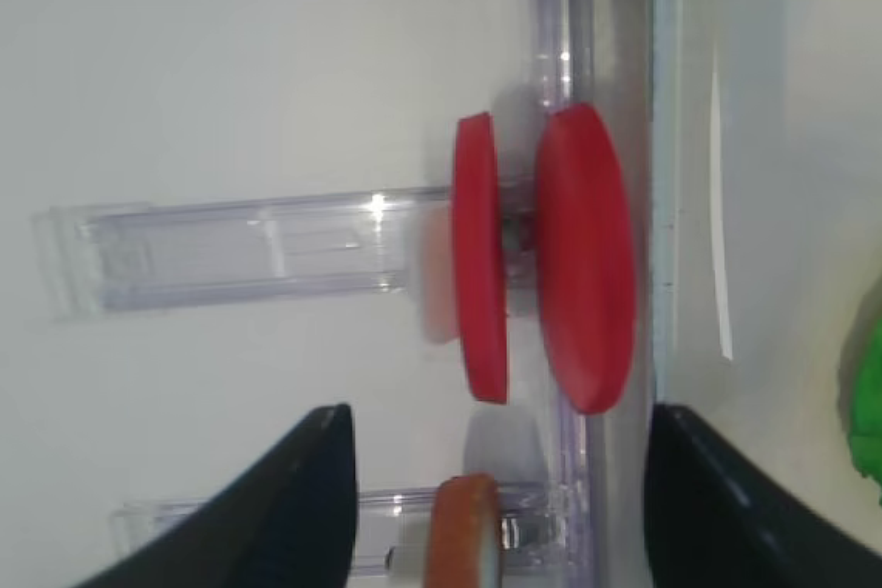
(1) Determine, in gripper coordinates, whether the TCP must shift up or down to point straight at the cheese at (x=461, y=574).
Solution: down
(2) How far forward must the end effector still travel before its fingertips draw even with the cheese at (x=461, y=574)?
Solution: 58 mm
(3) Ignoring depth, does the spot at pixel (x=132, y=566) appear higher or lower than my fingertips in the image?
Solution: lower
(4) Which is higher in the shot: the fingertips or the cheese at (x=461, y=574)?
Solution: the fingertips
